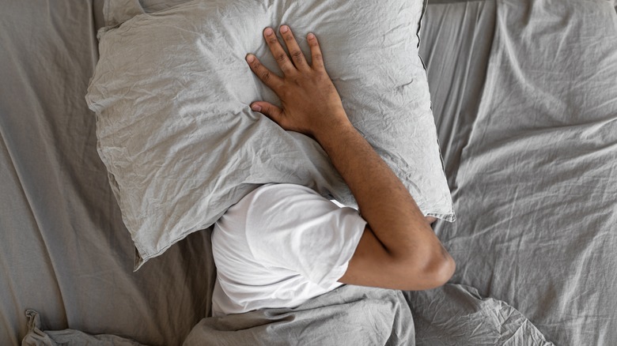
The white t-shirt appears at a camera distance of 128 centimetres.
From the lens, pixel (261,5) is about 149 centimetres away.
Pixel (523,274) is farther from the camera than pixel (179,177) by 29 centimetres.
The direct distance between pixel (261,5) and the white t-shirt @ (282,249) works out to 51 centimetres.
